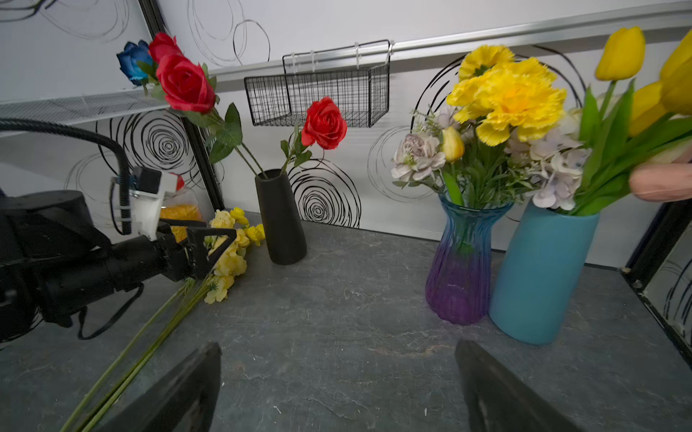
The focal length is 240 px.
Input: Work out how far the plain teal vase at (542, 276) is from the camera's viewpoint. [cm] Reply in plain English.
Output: The range from the camera to the plain teal vase at (542, 276) is 33.3 cm.
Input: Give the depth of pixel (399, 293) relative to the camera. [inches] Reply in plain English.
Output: The estimated depth of pixel (399, 293) from the camera is 19.8 in.
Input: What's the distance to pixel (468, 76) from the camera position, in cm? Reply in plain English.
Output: Pixel (468, 76) appears at a camera distance of 37.9 cm.
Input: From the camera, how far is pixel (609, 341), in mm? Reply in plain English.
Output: The depth of pixel (609, 341) is 381 mm.
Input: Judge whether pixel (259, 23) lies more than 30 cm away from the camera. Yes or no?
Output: Yes.
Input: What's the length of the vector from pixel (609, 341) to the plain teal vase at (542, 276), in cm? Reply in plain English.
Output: Straight-line distance, pixel (609, 341) to the plain teal vase at (542, 276): 18.8 cm.
